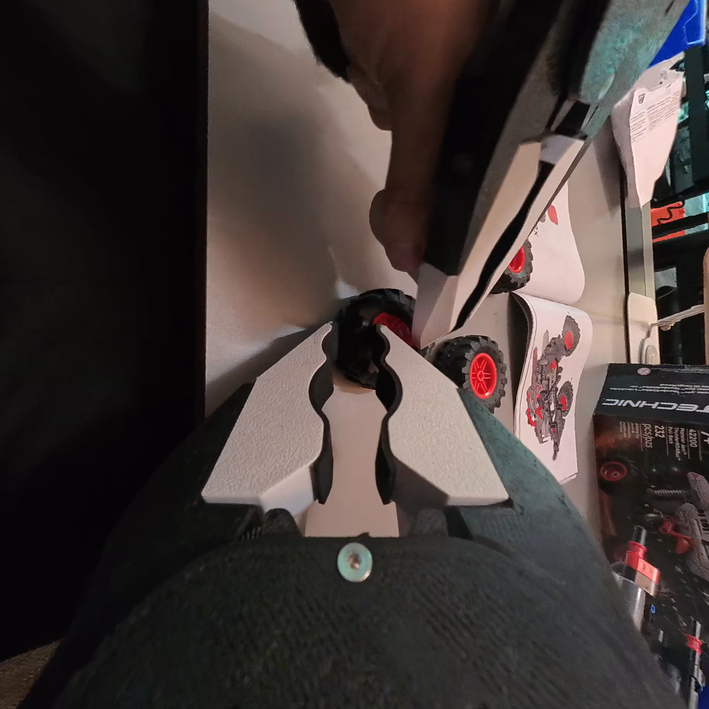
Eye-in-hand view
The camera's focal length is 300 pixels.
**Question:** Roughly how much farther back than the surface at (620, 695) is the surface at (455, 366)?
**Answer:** 15.1 centimeters

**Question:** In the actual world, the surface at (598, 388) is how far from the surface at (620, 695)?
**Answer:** 43.8 centimeters

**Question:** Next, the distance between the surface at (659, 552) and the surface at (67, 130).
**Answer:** 56.1 centimeters

